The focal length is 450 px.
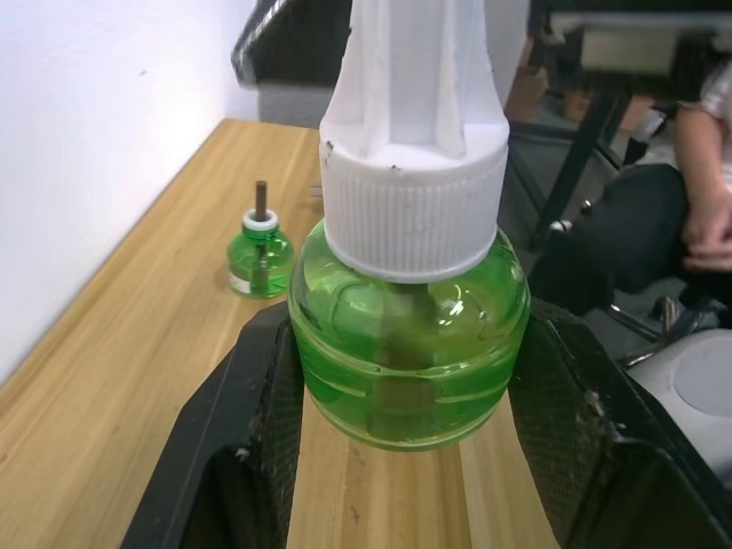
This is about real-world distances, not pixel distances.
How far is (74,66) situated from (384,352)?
311mm

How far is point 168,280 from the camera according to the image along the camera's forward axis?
30.3cm

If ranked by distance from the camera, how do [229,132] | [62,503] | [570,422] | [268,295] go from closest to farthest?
[570,422]
[62,503]
[268,295]
[229,132]

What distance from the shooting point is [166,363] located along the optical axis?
0.25m

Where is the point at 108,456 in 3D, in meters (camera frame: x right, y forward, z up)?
(-0.117, 0.205, -0.084)

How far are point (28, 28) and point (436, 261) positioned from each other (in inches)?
11.33

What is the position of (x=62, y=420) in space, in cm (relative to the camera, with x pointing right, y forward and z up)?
(-14.6, 21.7, -7.1)

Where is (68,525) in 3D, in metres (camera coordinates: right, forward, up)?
(-0.120, 0.182, -0.103)

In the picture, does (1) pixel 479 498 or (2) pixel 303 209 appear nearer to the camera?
(1) pixel 479 498

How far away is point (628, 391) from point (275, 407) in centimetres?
5.0

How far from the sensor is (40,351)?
247mm

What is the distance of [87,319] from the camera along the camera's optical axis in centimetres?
26.8

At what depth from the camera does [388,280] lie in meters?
0.07

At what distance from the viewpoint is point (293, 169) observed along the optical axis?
0.46m

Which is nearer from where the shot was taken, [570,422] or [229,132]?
[570,422]

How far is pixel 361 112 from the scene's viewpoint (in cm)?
6.1

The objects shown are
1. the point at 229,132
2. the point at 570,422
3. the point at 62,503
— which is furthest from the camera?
the point at 229,132

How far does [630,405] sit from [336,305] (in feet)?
0.14

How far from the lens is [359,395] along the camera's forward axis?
0.248 feet

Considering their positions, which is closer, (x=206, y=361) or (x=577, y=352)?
(x=577, y=352)

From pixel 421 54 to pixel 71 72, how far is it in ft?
1.00

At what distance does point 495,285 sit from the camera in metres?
0.07

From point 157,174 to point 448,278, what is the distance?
1.333ft
